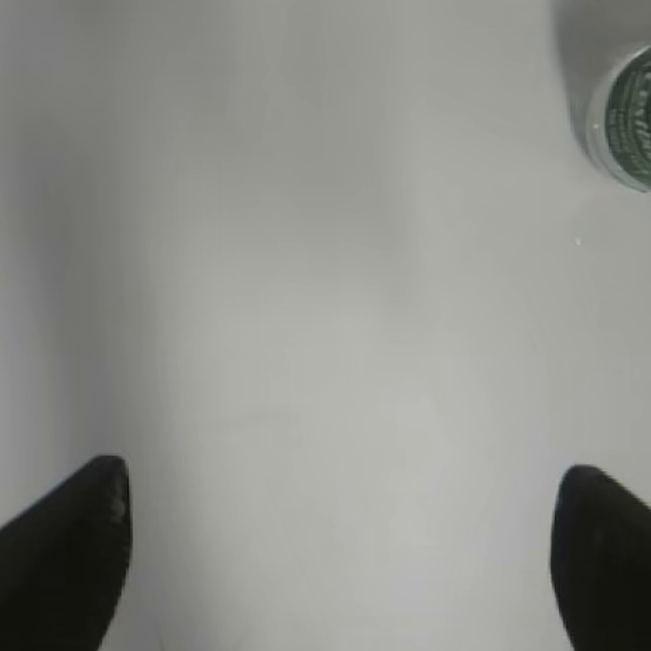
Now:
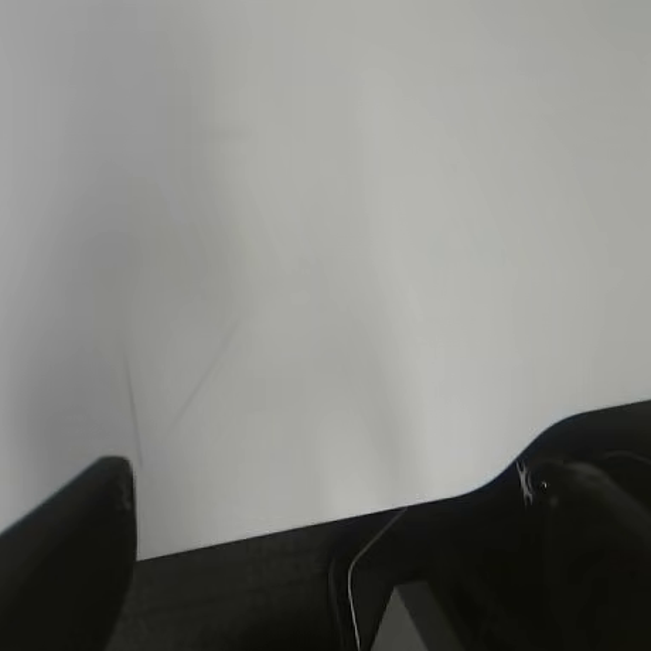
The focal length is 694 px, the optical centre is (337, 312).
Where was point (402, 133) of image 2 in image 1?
[436, 413]
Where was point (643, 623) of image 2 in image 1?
on the gripper
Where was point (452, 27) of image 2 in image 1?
[492, 299]
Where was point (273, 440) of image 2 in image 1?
out of view
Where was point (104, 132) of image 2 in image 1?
[131, 416]
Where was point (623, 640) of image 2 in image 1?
on the gripper
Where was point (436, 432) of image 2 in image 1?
out of view
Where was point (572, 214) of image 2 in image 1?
hidden
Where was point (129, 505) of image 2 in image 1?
on the gripper
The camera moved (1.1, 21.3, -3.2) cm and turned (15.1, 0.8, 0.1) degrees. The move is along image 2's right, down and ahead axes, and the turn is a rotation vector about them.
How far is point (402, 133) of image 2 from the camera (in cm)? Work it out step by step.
Same point in image 1: (436, 413)
Lens distortion: small
Without the rotation = (436, 413) rotated by (-15.1, -0.8, -0.1) degrees = (434, 611)
Disparity in y = 611 − 133 = 478 px
Pixels from centre = 611 − 312 = 299 px
Depth = (focal length × move down − pixels from centre × move ahead) ÷ disparity = (694 × 21.3 − 299 × (-3.2)) ÷ 478 = (14782.2 − (-956.8)) ÷ 478 = 15739 ÷ 478 = 32.9 cm
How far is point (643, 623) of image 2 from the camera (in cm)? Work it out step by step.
Same point in image 1: it moves with the camera, so can't triangulate
Depth by eye ≈ 9.0 cm
